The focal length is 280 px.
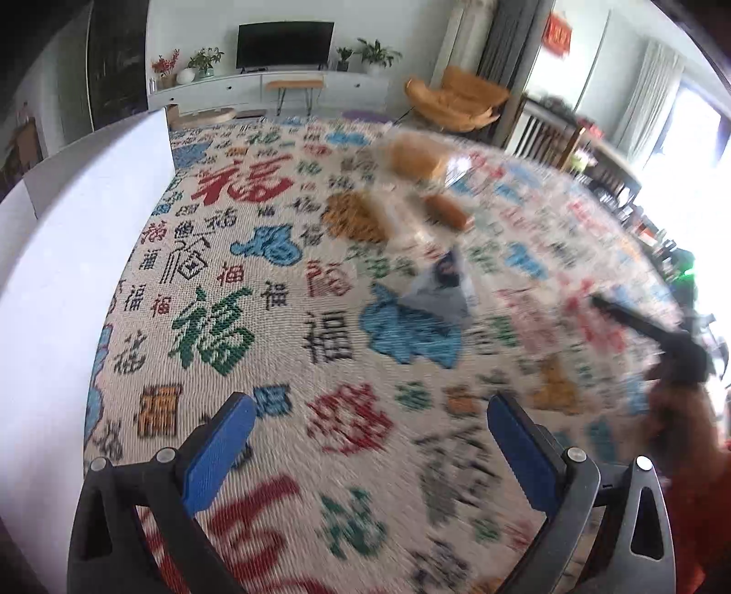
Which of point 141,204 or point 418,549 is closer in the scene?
point 418,549

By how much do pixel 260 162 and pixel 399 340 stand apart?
0.991ft

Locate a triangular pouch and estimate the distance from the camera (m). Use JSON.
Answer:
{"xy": [441, 285], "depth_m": 0.195}

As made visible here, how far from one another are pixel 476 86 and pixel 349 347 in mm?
2560

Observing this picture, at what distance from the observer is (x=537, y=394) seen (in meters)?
0.186

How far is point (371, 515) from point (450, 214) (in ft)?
0.906

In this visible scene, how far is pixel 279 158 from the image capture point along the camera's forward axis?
32.9 cm

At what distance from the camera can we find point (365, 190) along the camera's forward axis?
30.4 centimetres

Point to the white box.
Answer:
[68, 255]

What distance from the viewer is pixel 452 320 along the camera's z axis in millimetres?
208

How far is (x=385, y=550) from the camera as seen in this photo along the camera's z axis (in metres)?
0.114

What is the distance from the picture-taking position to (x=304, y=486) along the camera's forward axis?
0.130 metres

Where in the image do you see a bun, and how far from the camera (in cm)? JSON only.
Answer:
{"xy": [413, 157], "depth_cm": 30.4}

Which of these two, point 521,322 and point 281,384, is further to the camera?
point 521,322

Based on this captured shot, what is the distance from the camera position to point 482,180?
40.0 centimetres

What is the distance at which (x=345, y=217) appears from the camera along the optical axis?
0.873 ft

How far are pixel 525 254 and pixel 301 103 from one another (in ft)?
8.456

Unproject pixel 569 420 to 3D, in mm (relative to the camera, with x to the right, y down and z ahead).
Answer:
(163, 87, 175)

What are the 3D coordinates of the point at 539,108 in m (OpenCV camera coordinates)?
(1.336, -1.619, 1.455)
